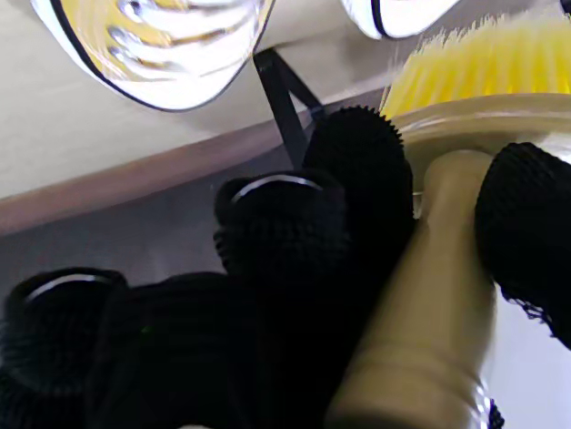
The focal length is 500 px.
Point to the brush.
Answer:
(485, 140)

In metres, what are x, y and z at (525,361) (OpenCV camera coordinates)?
(0.253, 0.154, 0.527)

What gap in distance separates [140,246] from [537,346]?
1.396 feet

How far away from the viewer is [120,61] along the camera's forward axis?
0.173 metres

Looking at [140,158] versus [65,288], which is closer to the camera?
[65,288]

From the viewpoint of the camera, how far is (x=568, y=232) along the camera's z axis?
2.71 inches

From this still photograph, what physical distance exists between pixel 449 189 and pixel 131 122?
30.1cm

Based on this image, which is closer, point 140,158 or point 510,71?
point 510,71

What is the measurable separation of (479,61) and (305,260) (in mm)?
102

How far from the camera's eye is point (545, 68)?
13.0cm

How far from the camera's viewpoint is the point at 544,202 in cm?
7.4

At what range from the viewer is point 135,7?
0.452ft

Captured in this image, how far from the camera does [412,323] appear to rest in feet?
0.226

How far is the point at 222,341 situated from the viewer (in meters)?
0.058

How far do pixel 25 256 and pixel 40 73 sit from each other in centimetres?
24.5

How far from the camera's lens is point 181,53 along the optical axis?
0.165 meters

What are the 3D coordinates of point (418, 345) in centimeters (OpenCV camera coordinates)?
(1.8, 1.7, 6.6)

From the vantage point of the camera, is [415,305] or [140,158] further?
[140,158]
